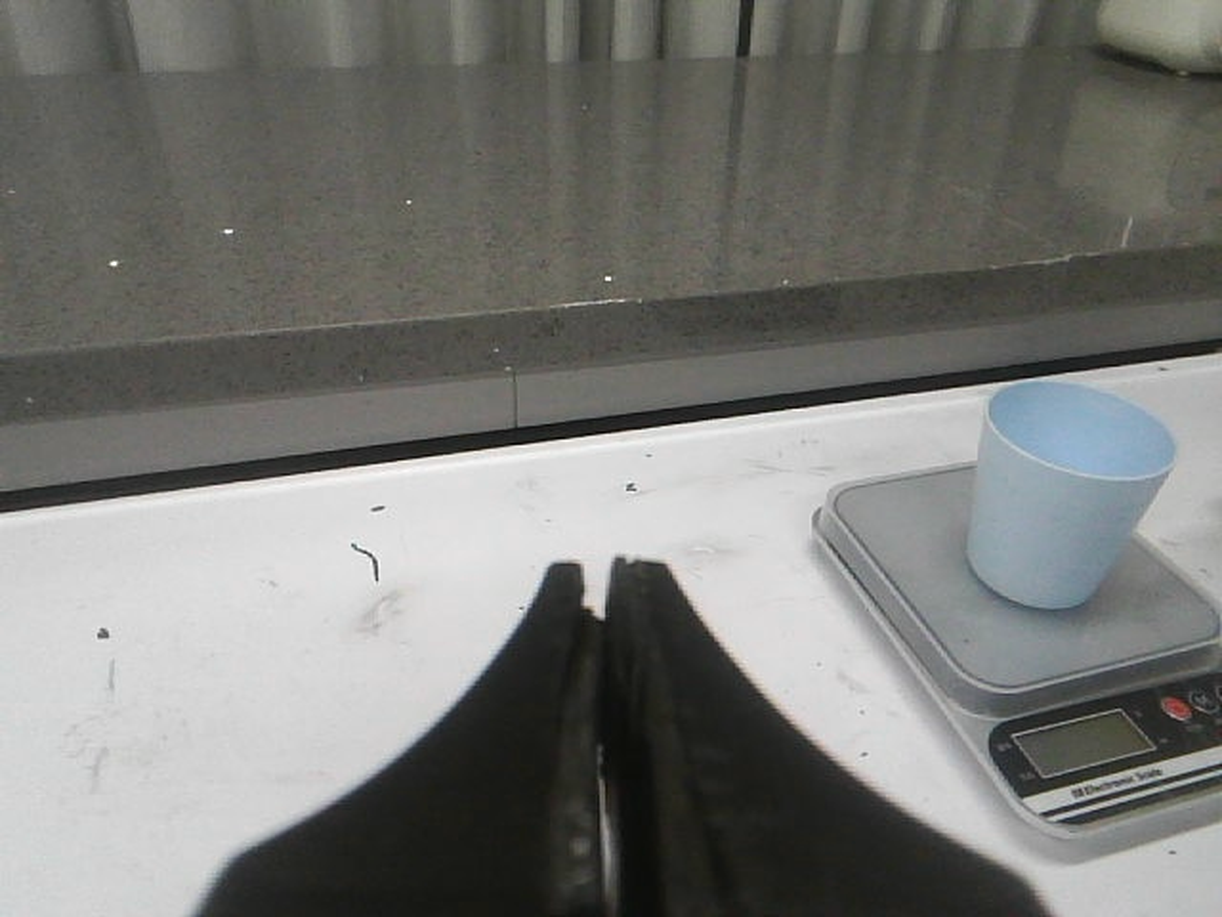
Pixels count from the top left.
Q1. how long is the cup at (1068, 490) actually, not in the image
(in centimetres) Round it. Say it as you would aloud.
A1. ten centimetres

